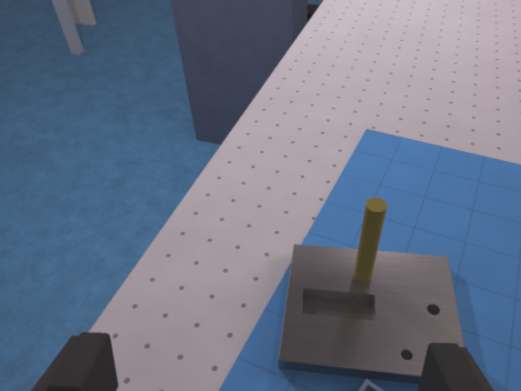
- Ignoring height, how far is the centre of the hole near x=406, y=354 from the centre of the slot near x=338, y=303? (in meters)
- Approximately 0.052 m.
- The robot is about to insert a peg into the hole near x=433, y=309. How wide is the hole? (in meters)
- Approximately 0.008 m.
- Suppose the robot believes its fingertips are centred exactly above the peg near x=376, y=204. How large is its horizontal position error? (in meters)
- Approximately 0.147 m.
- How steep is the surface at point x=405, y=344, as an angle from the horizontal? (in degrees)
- Approximately 0 degrees.
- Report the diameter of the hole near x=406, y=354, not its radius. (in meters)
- Approximately 0.007 m.
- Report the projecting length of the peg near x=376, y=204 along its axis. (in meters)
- Approximately 0.068 m.
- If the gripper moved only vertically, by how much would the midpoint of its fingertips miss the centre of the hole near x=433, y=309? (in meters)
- Approximately 0.146 m.
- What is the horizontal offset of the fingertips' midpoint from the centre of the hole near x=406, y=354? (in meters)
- Approximately 0.107 m.
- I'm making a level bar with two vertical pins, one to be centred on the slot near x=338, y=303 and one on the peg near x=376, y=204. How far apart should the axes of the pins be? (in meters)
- Approximately 0.030 m.
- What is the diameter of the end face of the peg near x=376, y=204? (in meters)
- Approximately 0.012 m.
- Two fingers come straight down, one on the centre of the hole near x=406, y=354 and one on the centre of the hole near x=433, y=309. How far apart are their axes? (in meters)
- Approximately 0.039 m.
